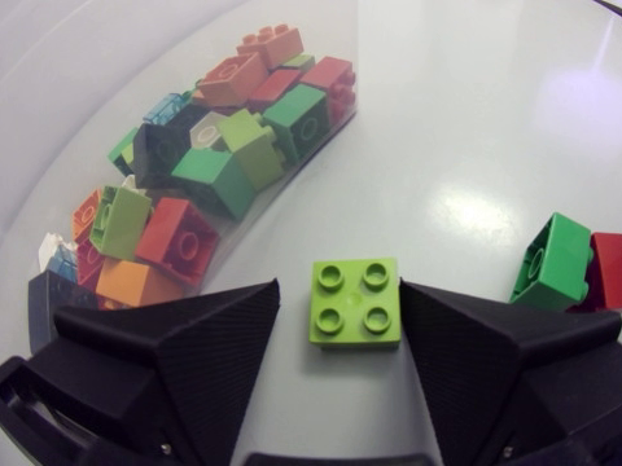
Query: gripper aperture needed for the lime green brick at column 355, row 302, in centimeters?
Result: About 3.1cm, judging by the image.
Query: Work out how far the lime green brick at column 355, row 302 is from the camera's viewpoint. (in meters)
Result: Roughly 0.099m from the viewpoint.
